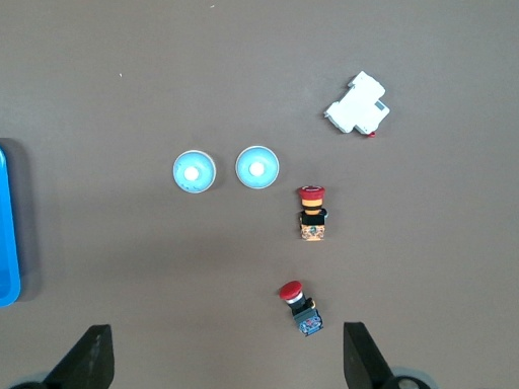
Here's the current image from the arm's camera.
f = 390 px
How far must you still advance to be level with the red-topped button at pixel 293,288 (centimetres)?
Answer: 41.4 cm.
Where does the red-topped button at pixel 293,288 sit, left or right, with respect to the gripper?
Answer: Right.
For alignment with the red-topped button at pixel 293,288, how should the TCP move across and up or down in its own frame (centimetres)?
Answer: Right 7.4 cm / down 14.0 cm.
